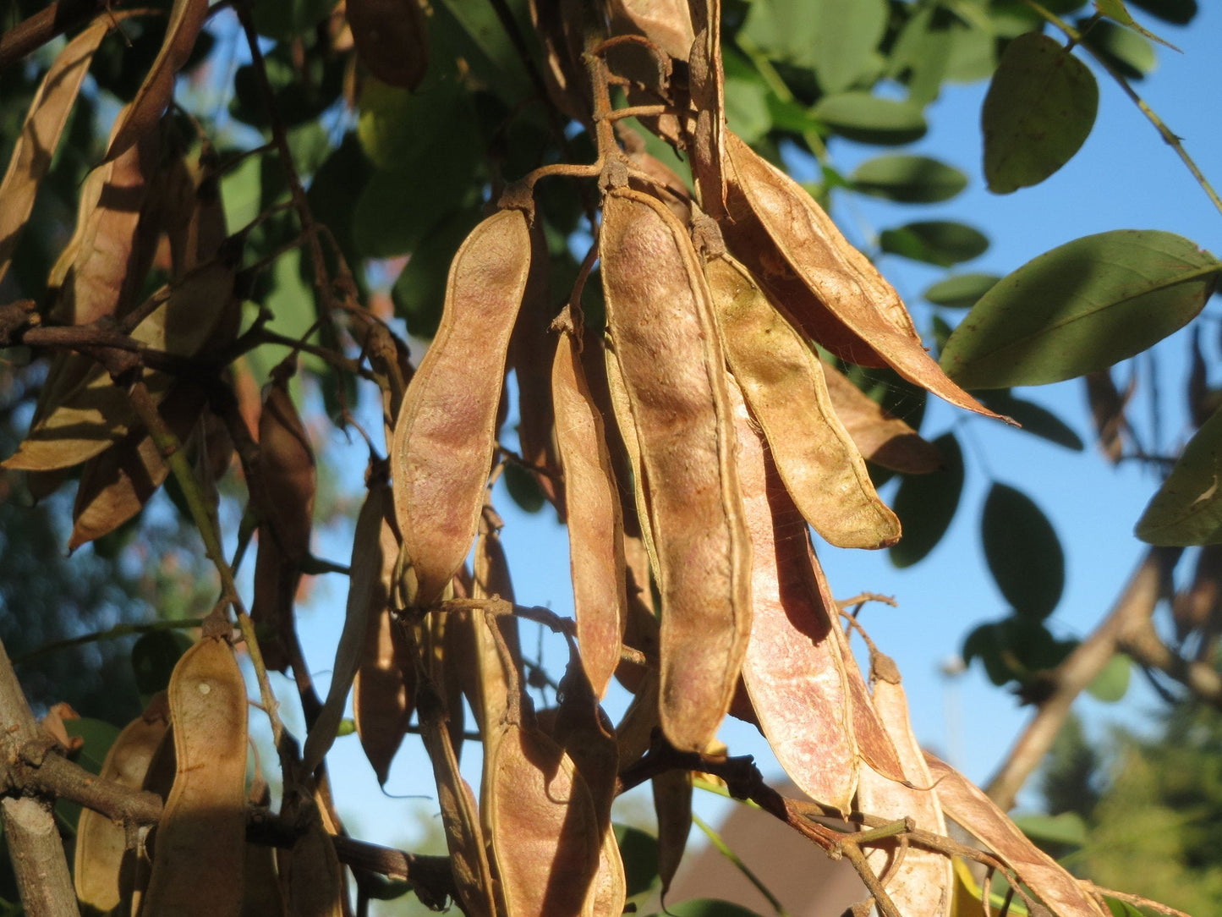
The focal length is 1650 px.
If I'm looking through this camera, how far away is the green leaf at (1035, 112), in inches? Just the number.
11.6
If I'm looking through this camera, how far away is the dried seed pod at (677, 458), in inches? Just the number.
8.7
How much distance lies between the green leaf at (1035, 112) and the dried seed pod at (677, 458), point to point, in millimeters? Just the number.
116
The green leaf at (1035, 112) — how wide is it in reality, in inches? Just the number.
0.8
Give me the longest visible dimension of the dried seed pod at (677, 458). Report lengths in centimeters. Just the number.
7.3
